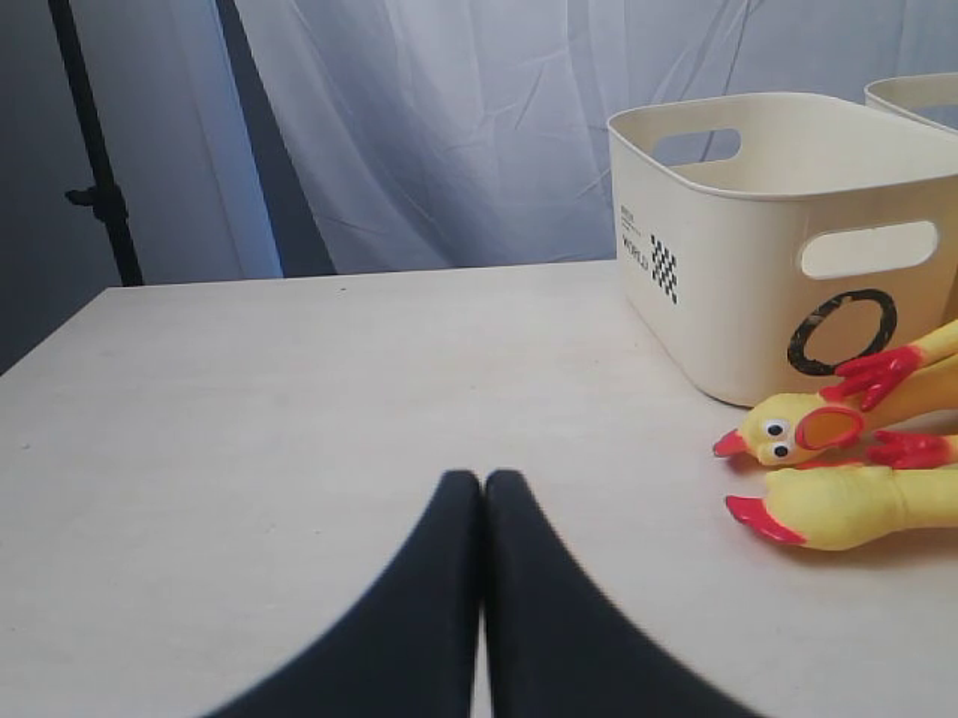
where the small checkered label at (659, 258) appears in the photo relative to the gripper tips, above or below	above
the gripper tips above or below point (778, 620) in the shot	above
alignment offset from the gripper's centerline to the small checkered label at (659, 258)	right: 117 mm; down: 55 mm
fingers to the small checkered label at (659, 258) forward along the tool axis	366 mm
